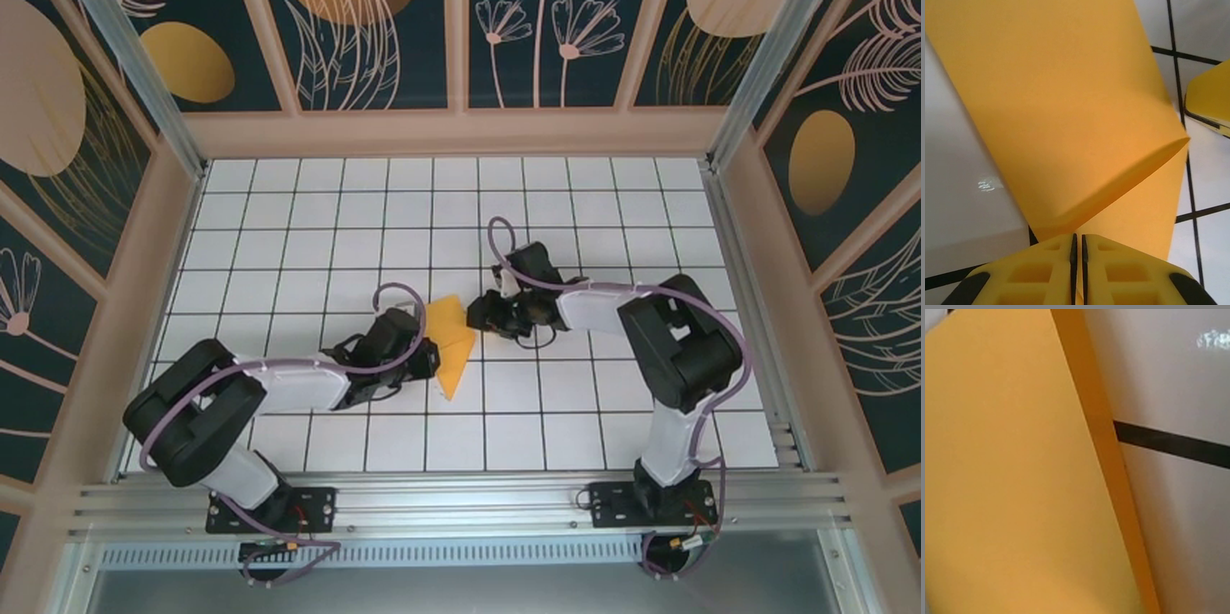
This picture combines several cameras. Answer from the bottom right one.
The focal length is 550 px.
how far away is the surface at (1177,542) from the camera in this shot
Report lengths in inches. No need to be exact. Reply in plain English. The z-distance from the camera to the surface at (1177,542) is 4 in.
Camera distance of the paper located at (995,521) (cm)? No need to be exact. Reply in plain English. In this image, the depth of the paper located at (995,521) is roughly 14 cm.
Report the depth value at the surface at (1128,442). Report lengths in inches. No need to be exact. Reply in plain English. From the lens, the surface at (1128,442) is about 4 in away.
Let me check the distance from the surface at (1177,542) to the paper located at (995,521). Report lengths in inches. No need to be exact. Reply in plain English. The segment joining the surface at (1177,542) and the paper located at (995,521) has a length of 2 in.
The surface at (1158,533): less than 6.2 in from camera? yes
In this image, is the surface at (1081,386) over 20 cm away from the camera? no
